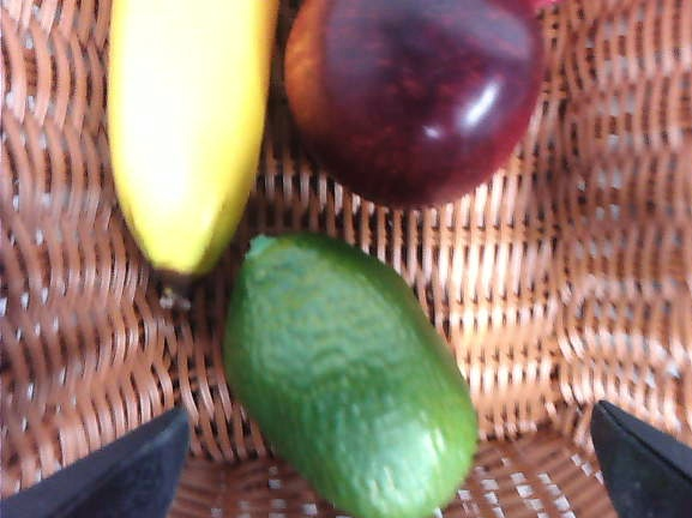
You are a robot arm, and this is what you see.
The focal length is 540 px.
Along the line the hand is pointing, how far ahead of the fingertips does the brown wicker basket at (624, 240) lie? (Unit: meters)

around 0.06 m

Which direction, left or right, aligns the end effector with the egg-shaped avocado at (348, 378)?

left

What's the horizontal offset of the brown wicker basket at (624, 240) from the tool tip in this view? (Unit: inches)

right 3 in

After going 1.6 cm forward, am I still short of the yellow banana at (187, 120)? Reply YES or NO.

YES

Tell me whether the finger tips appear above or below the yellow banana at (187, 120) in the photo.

below

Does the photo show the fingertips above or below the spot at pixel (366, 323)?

below

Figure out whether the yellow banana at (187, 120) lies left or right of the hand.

left

